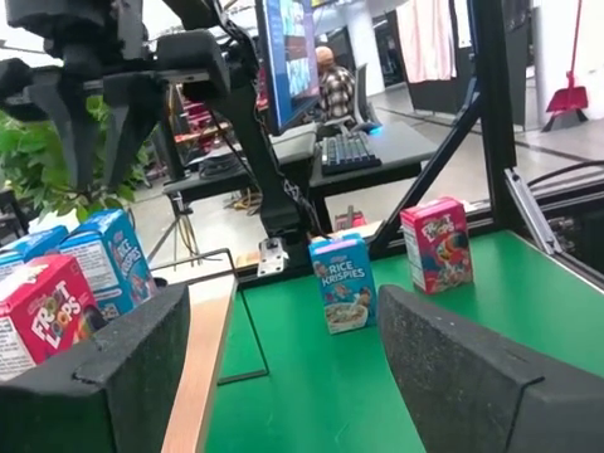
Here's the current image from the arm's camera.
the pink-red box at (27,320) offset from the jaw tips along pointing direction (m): 0.105
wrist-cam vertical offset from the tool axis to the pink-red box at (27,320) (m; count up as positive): -0.073
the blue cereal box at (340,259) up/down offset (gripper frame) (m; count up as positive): -0.159
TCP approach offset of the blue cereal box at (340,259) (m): 0.385
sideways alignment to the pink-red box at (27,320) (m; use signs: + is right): -0.138
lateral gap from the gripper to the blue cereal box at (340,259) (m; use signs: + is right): +0.108
